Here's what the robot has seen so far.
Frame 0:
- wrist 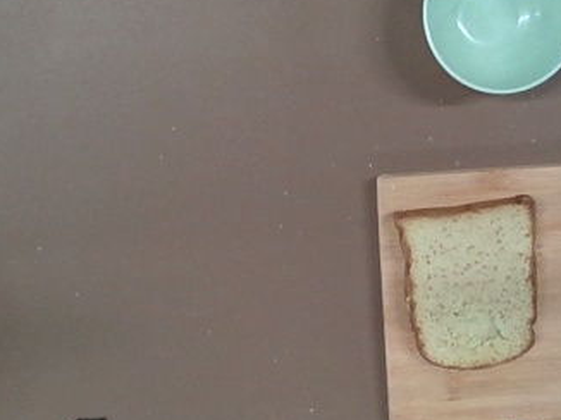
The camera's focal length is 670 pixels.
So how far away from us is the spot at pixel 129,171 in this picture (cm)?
About 57.8 centimeters
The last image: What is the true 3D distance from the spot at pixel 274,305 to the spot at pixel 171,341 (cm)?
About 9.8 centimeters
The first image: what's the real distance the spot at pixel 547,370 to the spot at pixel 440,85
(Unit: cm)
About 27.0 centimeters
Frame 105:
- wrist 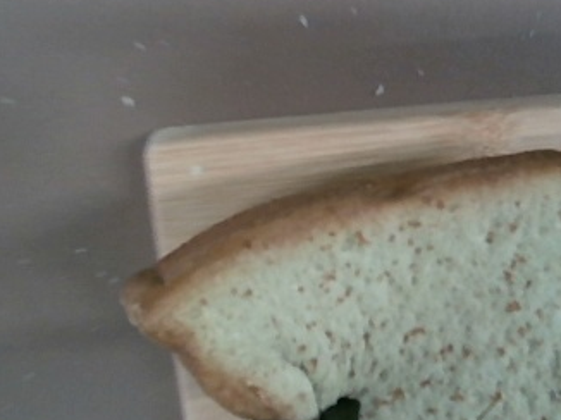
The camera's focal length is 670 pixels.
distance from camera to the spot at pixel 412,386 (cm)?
About 15.5 centimeters
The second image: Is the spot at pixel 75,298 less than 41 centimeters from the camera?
Yes
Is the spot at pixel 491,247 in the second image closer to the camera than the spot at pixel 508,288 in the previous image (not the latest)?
Yes
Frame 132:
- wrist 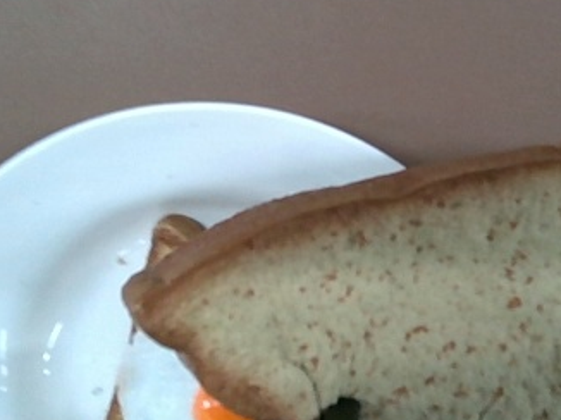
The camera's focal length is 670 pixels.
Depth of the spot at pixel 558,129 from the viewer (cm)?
About 24.5 centimeters
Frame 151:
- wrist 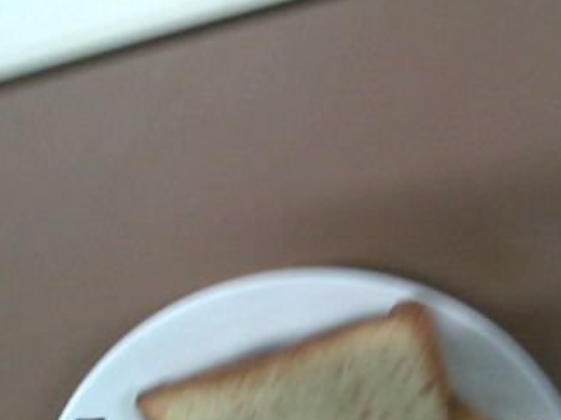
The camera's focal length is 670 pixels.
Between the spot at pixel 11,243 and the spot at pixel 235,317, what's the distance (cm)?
About 10.8 centimeters
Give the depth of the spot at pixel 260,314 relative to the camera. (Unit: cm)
About 26.1 centimeters
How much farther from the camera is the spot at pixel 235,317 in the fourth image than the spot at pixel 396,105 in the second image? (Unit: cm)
5.9 centimeters
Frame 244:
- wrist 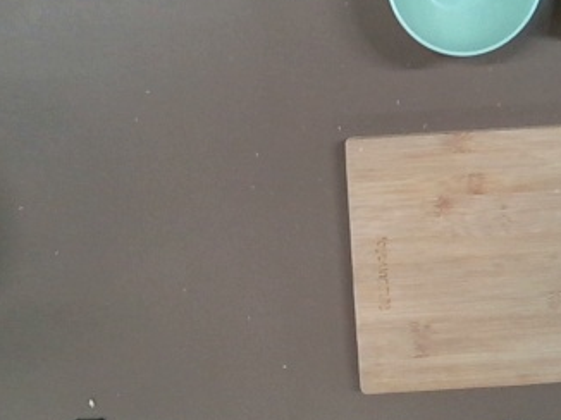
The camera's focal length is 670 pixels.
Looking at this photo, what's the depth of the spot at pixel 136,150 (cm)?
About 59.8 centimeters
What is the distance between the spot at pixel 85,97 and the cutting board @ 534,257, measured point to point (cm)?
About 41.6 centimeters
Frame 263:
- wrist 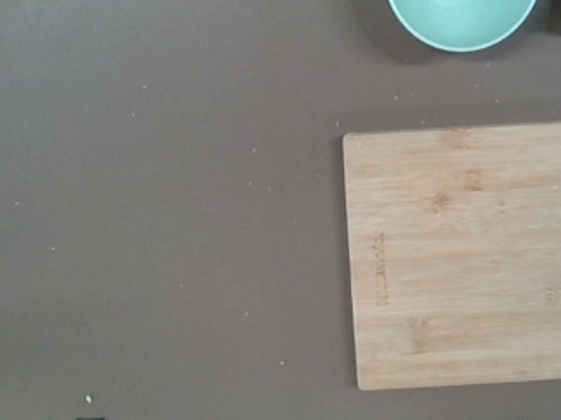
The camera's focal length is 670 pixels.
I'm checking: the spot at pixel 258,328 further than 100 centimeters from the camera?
No
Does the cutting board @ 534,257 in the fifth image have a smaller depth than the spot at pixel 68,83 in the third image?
No
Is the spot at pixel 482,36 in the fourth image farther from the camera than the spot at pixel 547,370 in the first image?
No
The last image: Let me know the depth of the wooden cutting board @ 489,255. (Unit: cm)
About 57.4 centimeters
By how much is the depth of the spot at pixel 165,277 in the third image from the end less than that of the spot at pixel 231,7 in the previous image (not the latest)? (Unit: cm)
26.6 centimeters
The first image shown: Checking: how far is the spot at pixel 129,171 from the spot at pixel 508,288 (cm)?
About 33.3 centimeters
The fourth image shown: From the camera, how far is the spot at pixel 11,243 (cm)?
About 29.9 centimeters
